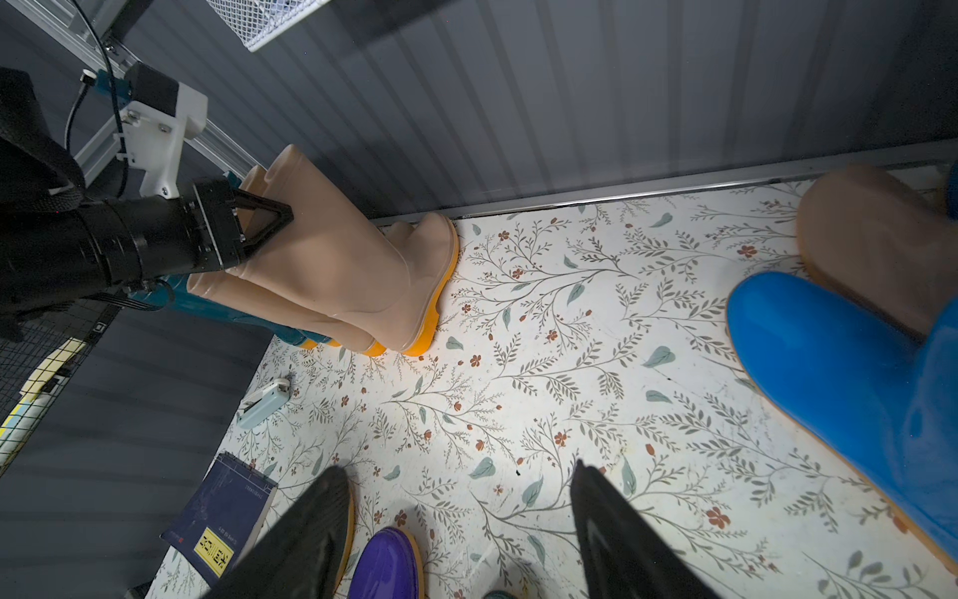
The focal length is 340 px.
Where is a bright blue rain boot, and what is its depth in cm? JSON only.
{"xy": [387, 575], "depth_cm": 34.6}
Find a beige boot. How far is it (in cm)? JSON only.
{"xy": [327, 263], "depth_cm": 35.5}
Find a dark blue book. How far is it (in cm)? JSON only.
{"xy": [214, 531], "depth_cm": 52.7}
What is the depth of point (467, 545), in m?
0.361
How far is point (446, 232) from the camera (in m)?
0.558
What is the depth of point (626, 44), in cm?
34.5
